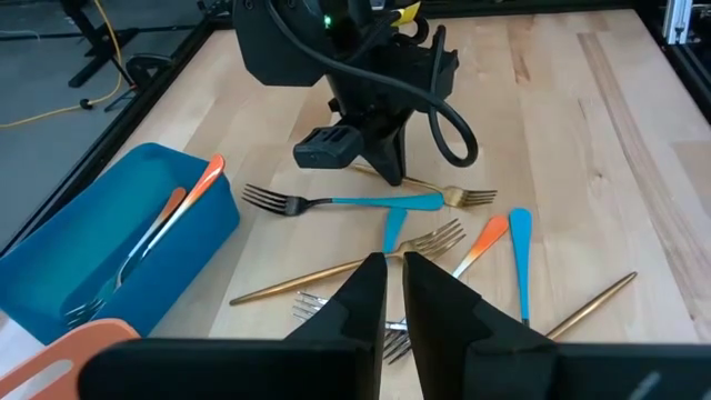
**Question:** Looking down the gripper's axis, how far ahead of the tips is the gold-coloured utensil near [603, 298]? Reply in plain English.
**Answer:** Projected onto the approach axis, the distance from the fingertips to the gold-coloured utensil near [603, 298] comes to 14.2 cm.

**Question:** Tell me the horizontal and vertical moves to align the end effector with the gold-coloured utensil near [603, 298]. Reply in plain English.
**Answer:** In the wrist camera view, aligning the jaws with the gold-coloured utensil near [603, 298] takes a move of 18.1 cm right and 11.0 cm down.

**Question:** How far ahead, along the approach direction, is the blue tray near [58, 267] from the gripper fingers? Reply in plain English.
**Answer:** Measured along the approach axis, the fingertips are short of the blue tray near [58, 267] by 19.8 cm.

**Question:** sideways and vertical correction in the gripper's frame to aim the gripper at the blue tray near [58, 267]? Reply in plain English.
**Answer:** Aligning the claw with the blue tray near [58, 267] in the gripper's own frame takes 29.5 cm left and 11.6 cm down.

